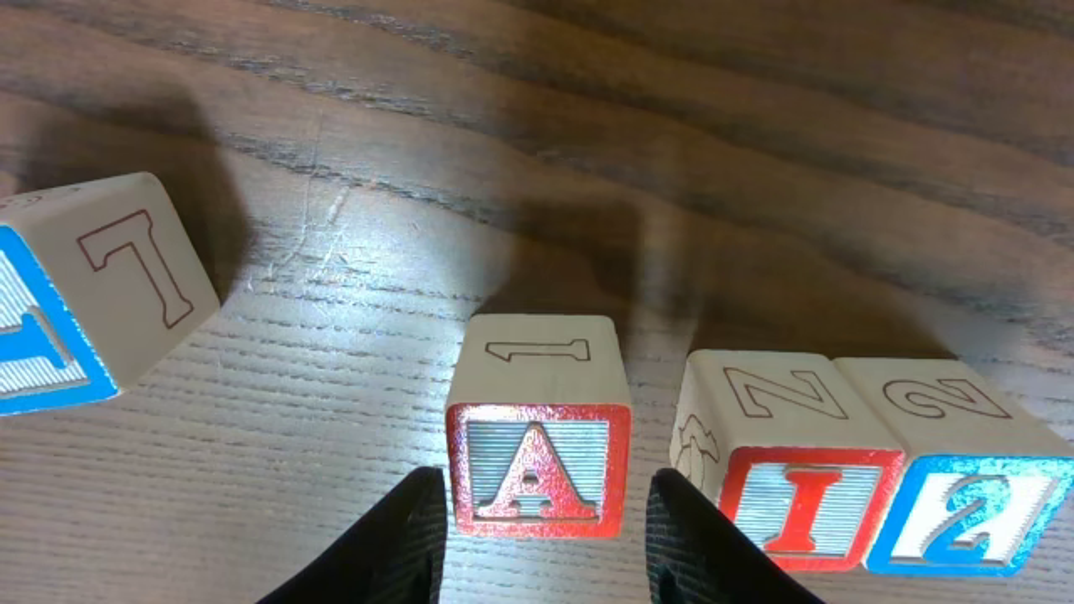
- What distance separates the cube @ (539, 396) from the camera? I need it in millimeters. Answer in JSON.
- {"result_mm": 88}
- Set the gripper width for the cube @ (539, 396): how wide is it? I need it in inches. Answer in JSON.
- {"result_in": 1.2}
